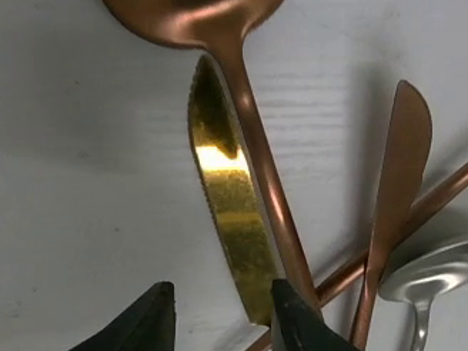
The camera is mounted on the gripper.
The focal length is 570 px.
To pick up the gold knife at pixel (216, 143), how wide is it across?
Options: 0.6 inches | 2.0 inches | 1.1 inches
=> 0.6 inches
